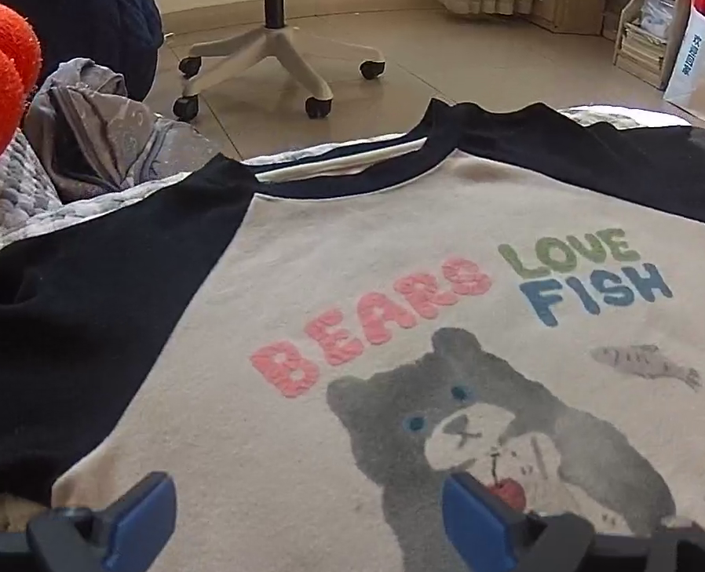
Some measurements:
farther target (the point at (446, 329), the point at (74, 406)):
point at (446, 329)
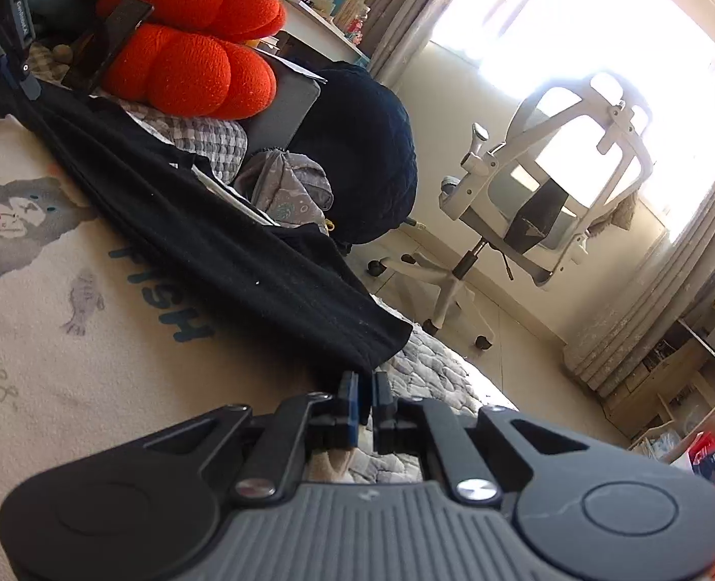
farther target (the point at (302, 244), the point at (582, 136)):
point at (582, 136)
